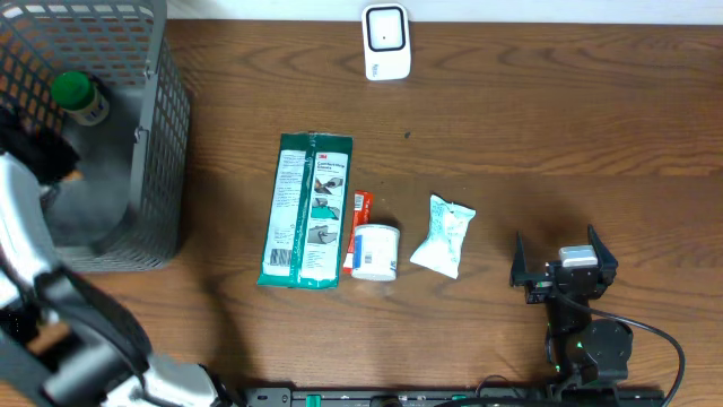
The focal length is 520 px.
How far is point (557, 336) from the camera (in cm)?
68.4
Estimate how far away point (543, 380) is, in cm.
72.0
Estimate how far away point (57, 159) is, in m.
0.722
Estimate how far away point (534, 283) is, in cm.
70.2
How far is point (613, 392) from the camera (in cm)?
64.8
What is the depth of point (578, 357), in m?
0.622
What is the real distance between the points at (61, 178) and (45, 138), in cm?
5.9
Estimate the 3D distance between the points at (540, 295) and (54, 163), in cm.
70.0
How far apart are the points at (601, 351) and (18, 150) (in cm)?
68.7
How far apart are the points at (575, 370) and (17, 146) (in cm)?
70.3
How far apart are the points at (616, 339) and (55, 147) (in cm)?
76.9
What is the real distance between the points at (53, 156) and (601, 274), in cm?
77.9
